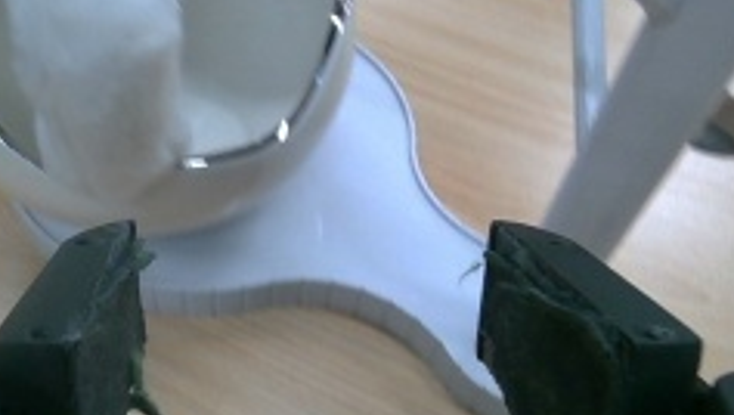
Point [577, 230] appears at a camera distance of 18 centimetres.
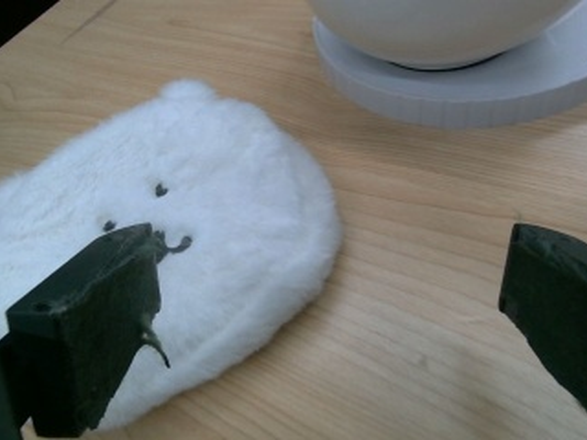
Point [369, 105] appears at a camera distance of 20 centimetres.
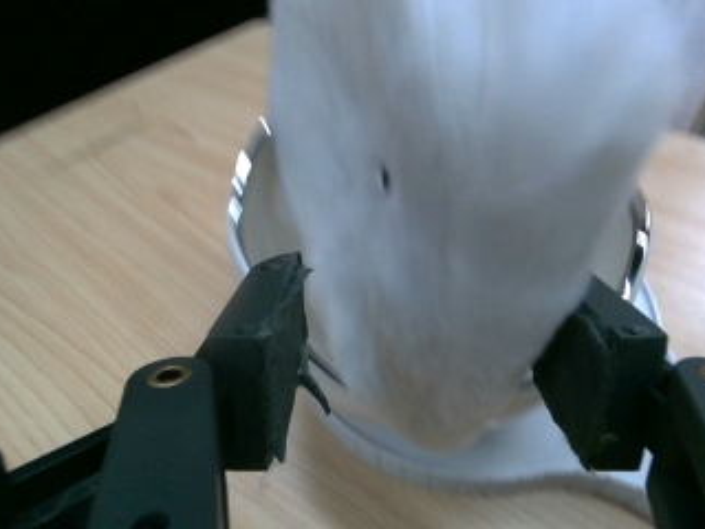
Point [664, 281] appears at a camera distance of 23 centimetres.
